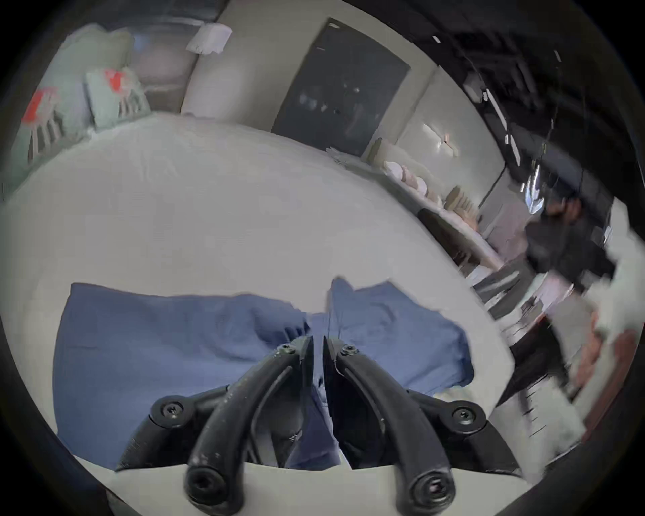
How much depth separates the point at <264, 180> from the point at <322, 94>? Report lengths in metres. The point at <322, 94> sits 1.61 m further back.
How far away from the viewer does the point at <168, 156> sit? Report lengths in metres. I'd estimate 0.30 m.
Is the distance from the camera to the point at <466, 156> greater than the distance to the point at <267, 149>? Yes.
